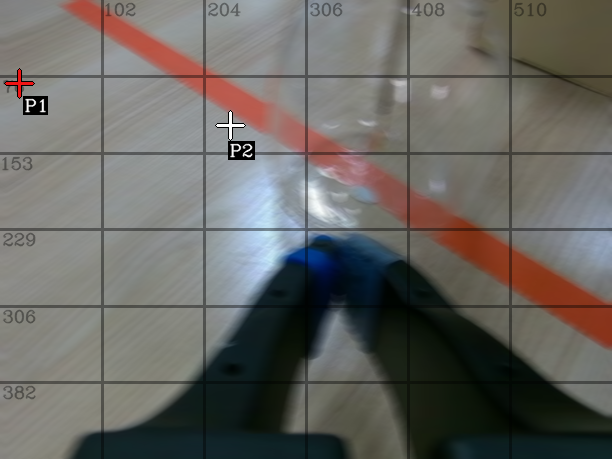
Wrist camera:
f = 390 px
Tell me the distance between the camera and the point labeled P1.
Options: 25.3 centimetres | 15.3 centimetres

25.3 centimetres

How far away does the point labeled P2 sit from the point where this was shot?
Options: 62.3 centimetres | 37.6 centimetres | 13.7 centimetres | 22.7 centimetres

22.7 centimetres

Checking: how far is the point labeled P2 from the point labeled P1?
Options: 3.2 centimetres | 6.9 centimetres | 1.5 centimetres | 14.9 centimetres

14.9 centimetres

